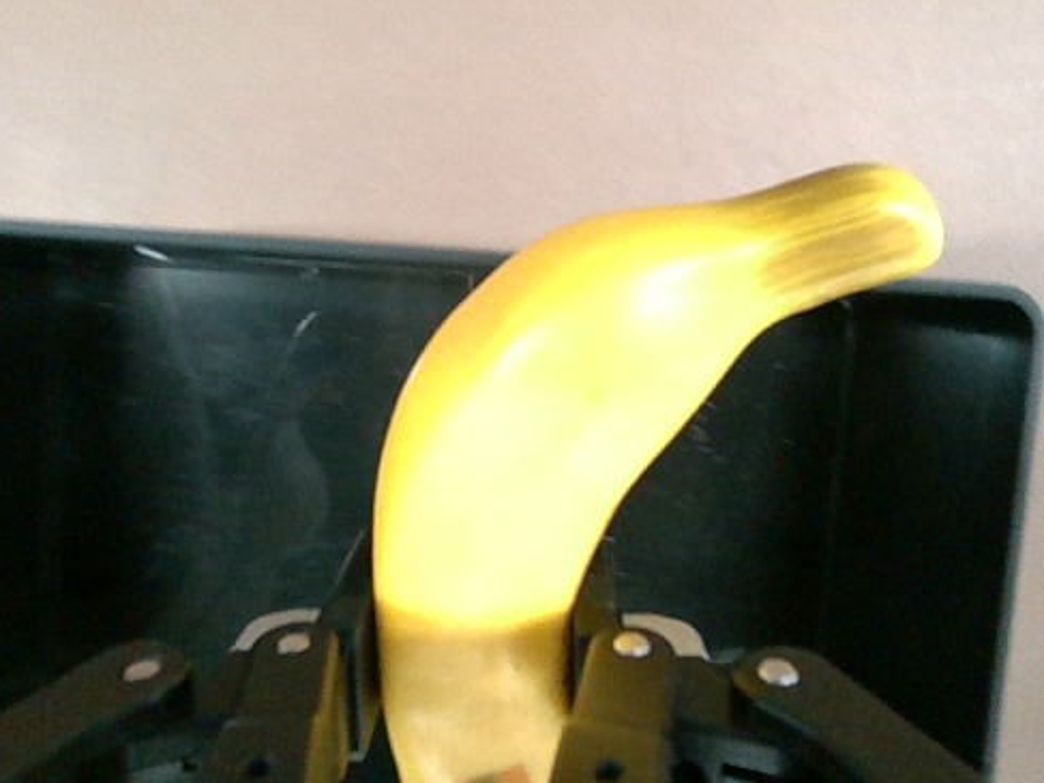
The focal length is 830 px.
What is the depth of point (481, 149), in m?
0.306
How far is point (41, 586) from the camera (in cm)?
30.2
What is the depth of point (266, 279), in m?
0.307
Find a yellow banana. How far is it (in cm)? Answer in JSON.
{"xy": [562, 376], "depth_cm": 11.3}
